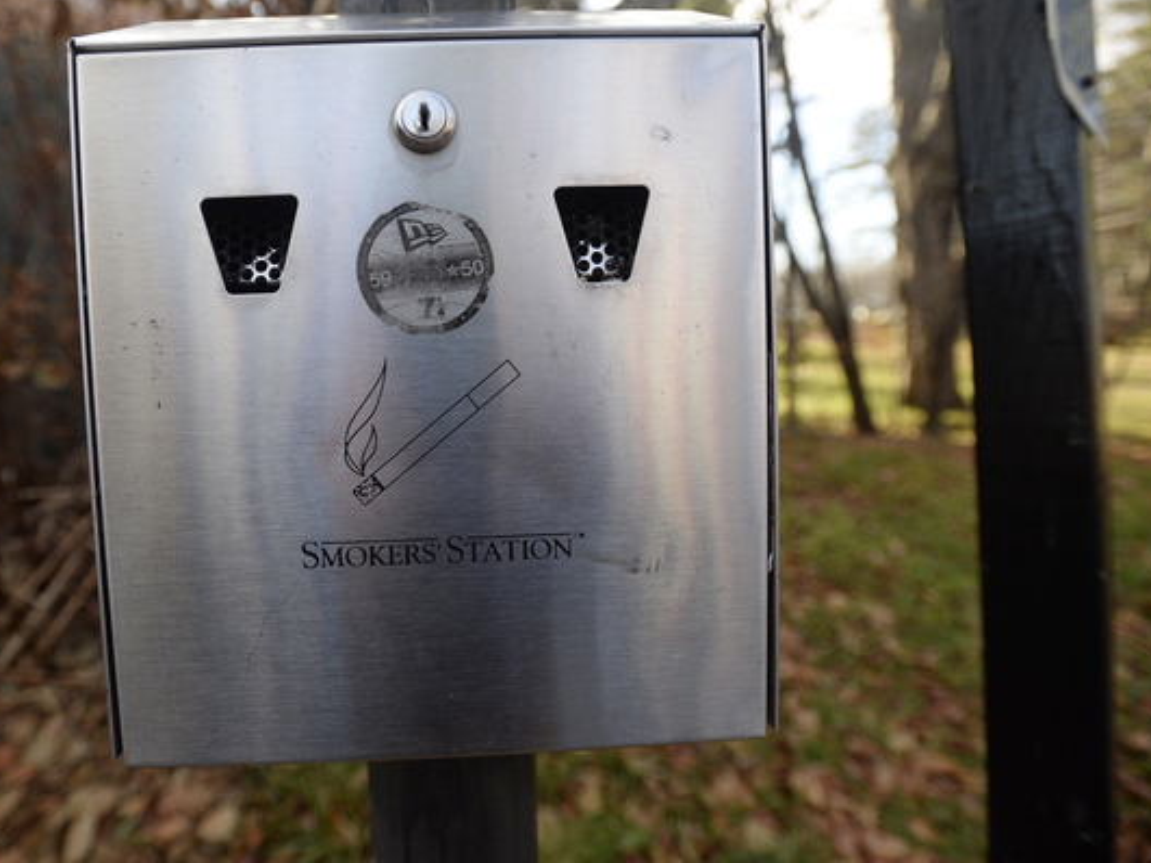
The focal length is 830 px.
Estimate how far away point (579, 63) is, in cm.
28.1
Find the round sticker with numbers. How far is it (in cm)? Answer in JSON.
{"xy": [423, 267], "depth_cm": 28.5}
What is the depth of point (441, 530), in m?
0.29
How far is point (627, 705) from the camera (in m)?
0.30
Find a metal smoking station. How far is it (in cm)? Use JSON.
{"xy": [430, 384], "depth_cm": 28.9}
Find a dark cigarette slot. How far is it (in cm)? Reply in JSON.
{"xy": [250, 239], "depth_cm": 30.3}
